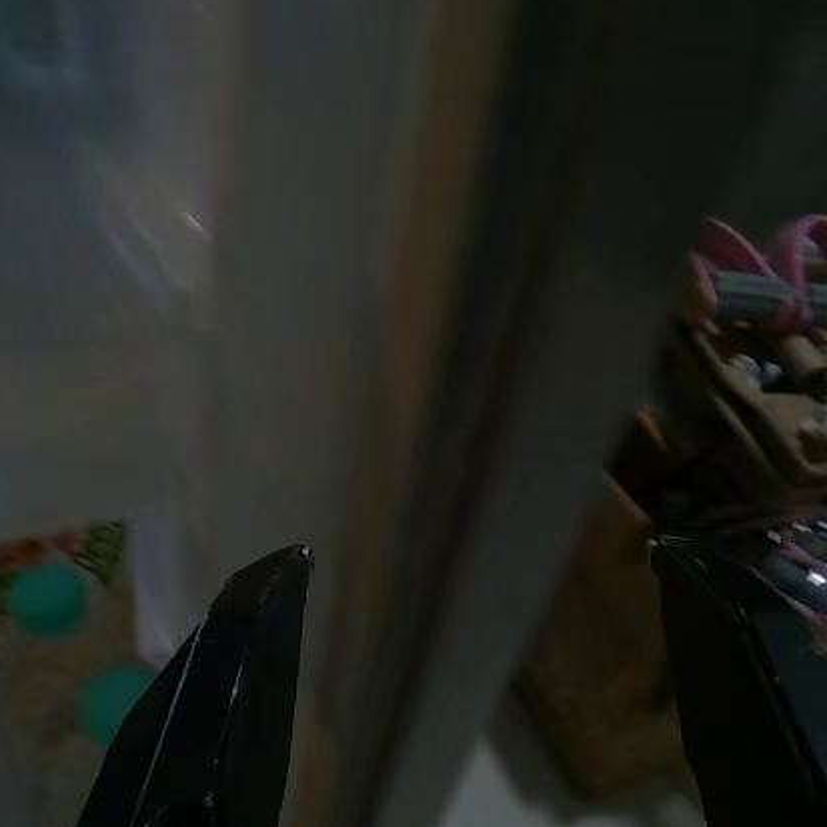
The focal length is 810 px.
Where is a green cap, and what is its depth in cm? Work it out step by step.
Position in the image: (47, 595)
Edge pixels: (9, 600), (87, 600)
Size in the image = 87 - 9 = 78 px
True size ~ 2.6 cm
Depth = focal length * true size / size in the image = 810 * 2.6 / 78 = 27.0 cm
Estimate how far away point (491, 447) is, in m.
0.166
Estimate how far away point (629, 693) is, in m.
0.730
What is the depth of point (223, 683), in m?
0.079
